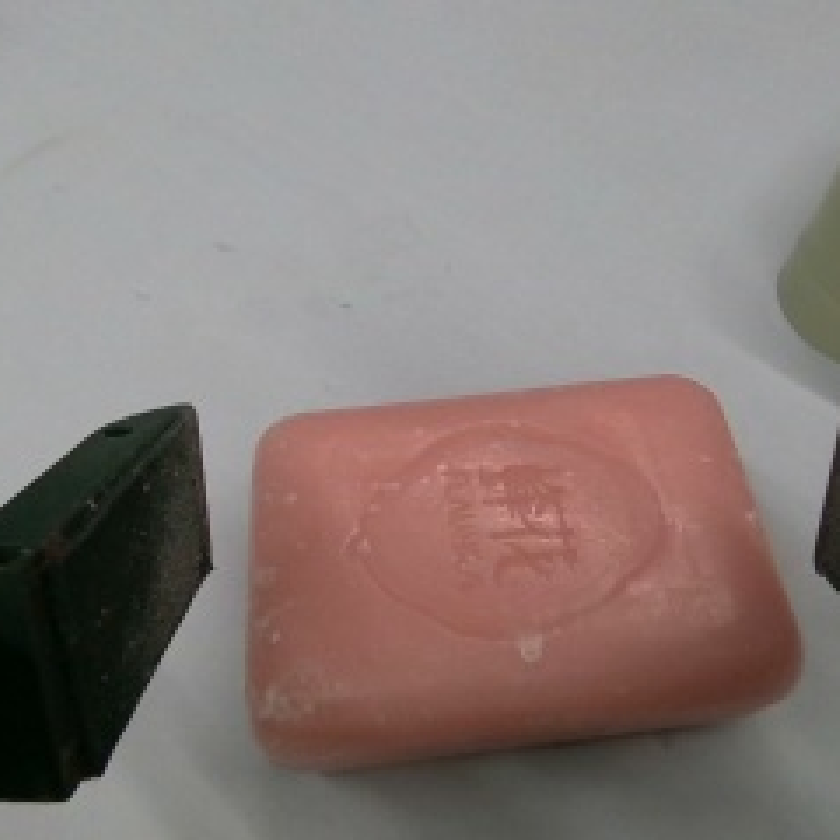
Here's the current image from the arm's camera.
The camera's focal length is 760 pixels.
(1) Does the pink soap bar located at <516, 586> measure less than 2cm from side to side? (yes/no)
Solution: no
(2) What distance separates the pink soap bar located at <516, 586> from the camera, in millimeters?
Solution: 106mm
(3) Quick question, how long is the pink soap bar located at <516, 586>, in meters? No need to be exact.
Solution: 0.07m
